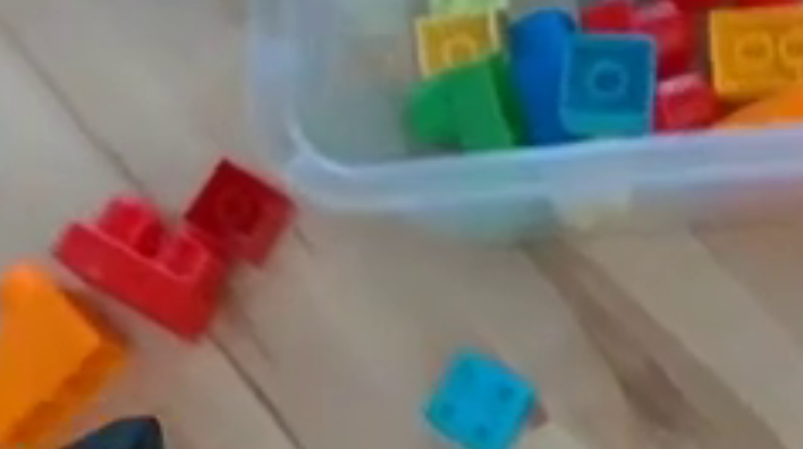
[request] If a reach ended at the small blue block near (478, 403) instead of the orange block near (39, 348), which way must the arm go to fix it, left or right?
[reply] left
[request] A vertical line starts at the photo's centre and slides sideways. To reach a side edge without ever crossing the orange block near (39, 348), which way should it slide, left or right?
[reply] right
